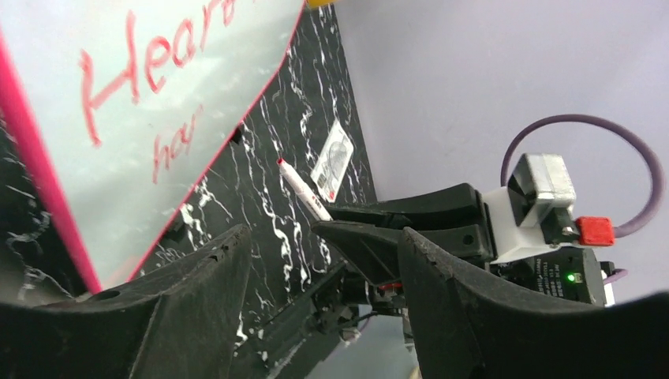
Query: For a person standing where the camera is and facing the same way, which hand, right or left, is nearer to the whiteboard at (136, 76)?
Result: Left.
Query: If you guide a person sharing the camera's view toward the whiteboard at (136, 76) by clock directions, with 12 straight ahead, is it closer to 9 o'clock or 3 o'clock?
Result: 9 o'clock.
